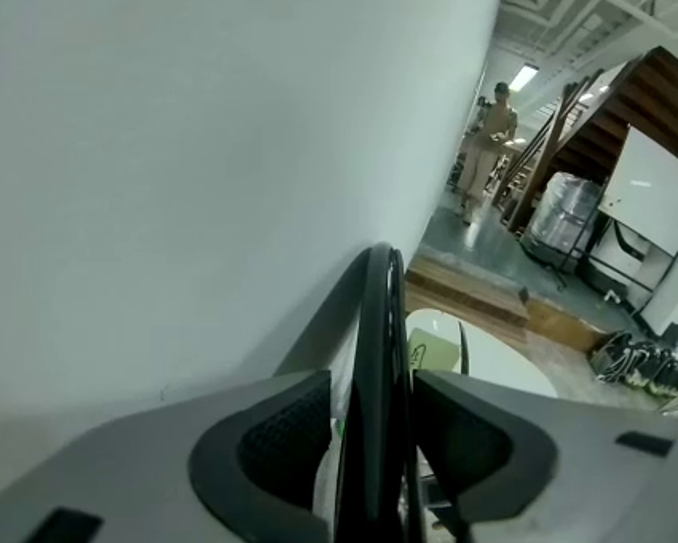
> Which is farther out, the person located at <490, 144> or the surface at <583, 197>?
the person located at <490, 144>
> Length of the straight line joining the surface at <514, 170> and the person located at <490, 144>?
207.0 cm
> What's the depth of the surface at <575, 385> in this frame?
119.8 cm
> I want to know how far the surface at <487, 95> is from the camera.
229.3 cm
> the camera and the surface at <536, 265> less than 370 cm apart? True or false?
true
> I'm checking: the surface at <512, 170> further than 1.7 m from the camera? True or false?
true
